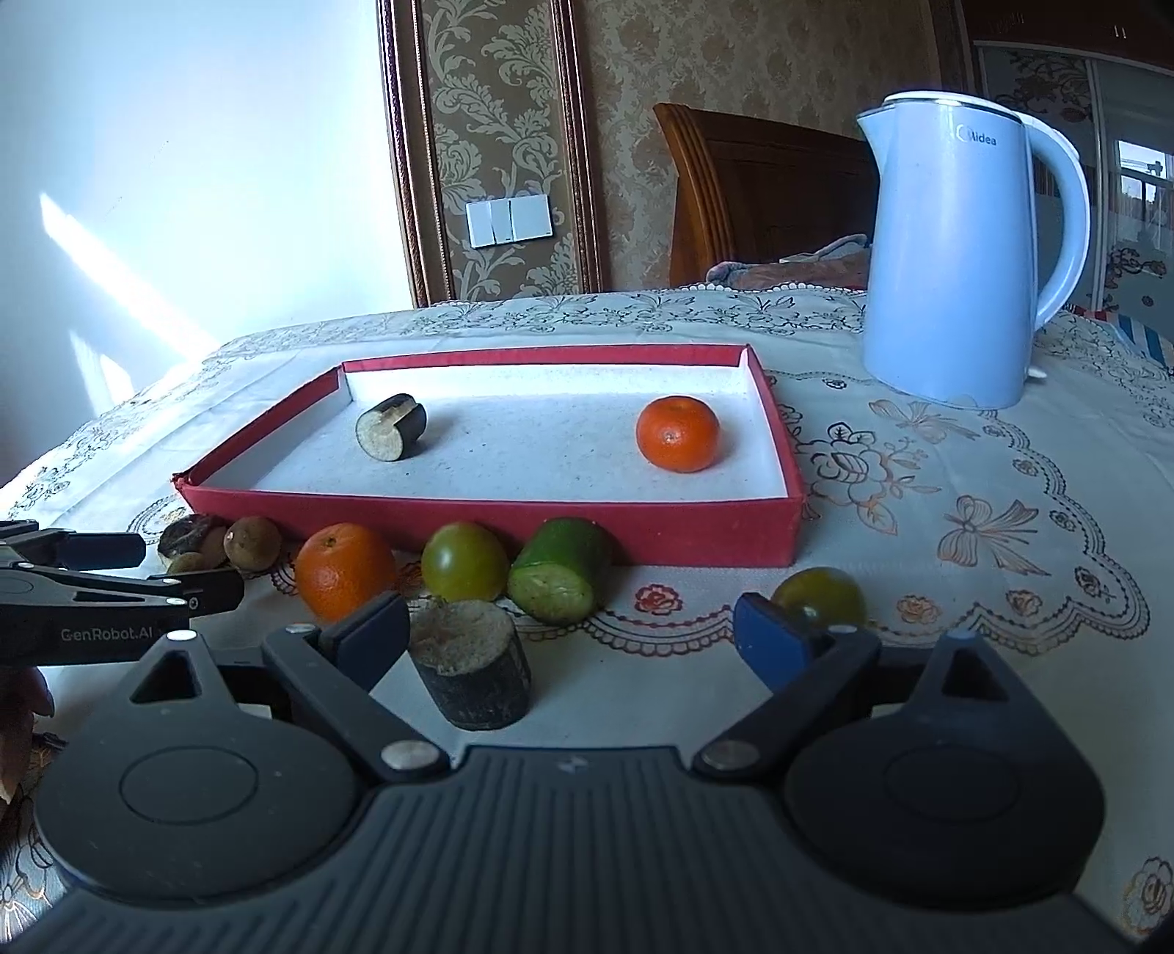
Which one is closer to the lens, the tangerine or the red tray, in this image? the red tray
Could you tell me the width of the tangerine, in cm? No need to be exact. 4 centimeters
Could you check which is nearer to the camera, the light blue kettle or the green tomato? the green tomato
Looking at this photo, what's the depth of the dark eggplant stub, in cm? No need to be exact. 14 centimeters
